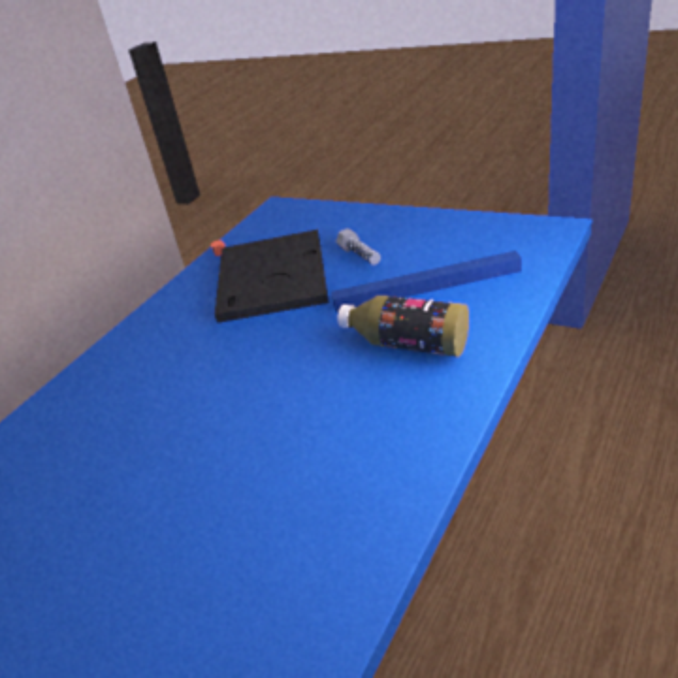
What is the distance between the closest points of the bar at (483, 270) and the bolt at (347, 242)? ~2.9 in
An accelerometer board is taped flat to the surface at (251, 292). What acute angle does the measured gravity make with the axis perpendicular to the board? ~1 degree
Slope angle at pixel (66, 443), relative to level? ~0 degrees
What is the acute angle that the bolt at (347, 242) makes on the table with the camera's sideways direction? ~61 degrees
